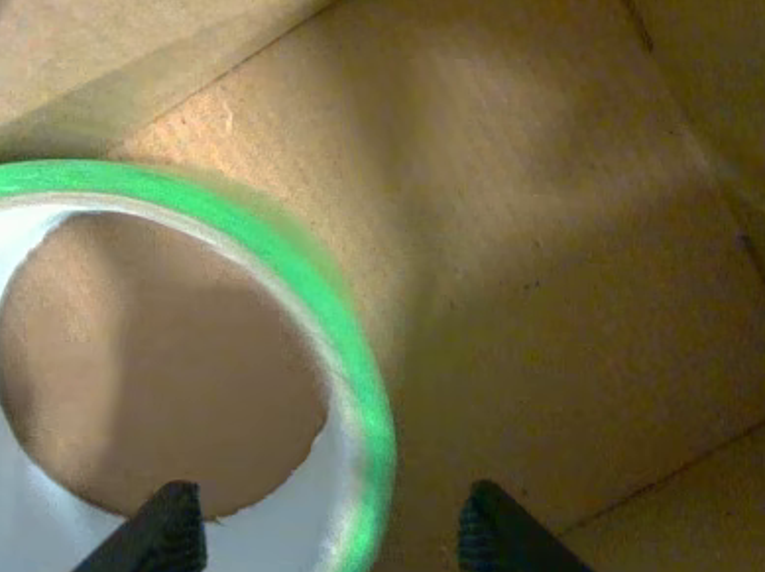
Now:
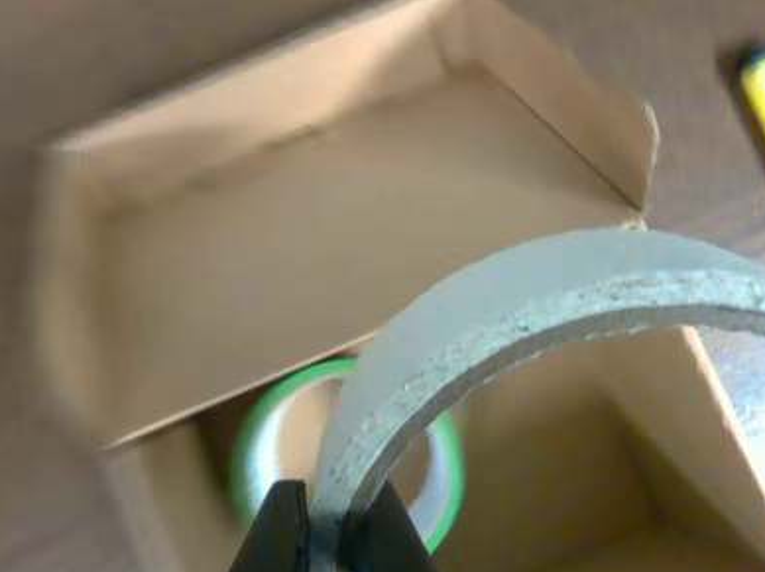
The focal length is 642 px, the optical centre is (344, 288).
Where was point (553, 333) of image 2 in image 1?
moved
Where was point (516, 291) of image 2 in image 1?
moved
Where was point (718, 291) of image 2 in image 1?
moved
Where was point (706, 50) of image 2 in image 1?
out of view
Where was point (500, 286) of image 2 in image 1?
moved
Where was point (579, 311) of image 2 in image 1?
moved
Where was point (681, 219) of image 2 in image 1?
out of view
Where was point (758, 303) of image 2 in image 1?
moved
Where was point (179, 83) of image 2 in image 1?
out of view
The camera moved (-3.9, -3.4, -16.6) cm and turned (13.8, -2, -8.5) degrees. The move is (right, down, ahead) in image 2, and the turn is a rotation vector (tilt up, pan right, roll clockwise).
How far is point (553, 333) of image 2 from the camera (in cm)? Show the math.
Same point in image 1: it moved, so can't triangulate
Depth by eye ≈ 7.4 cm
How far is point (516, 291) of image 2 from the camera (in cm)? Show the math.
Same point in image 1: it moved, so can't triangulate
Depth by eye ≈ 7.8 cm
